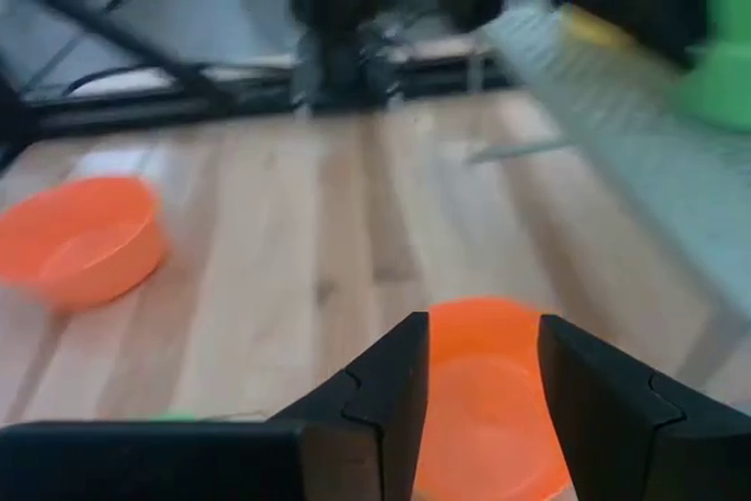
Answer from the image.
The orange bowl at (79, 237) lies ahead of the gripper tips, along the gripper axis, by 27 cm.
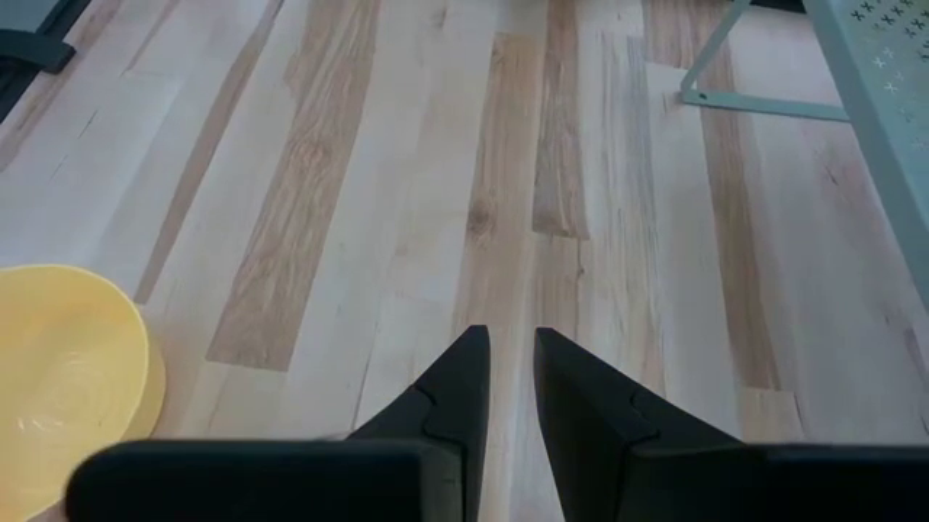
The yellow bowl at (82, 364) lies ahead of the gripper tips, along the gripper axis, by 12 cm.
